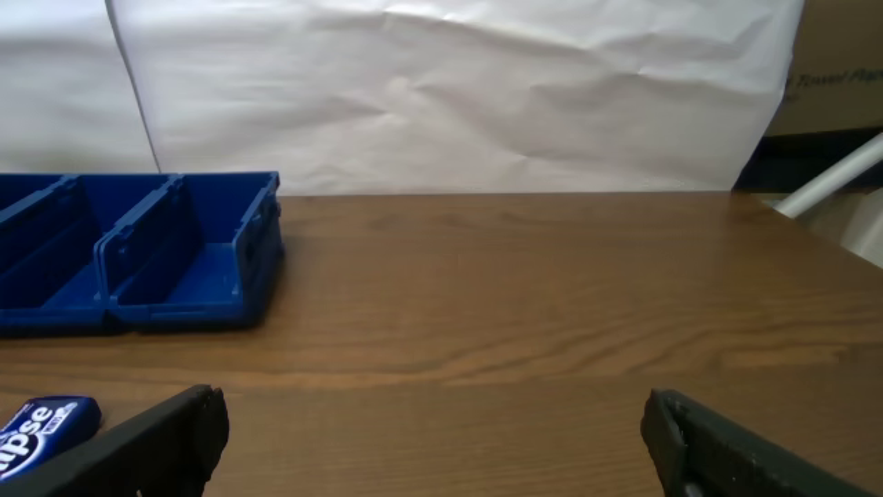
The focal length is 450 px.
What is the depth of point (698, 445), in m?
0.079
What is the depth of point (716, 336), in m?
0.383
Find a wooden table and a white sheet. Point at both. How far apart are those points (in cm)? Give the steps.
Wooden table: pixel (553, 289), depth ≈ 43.8 cm
White sheet: pixel (455, 95), depth ≈ 55.5 cm
Offset in the image plane ≈ 24.5 cm
Depth offset = 55.5 − 43.8 = 11.7 cm
Distance = √(offset in the image plane² + depth offset²) = √(24.5² + 11.7²) = 27.2 cm
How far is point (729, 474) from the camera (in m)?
0.072
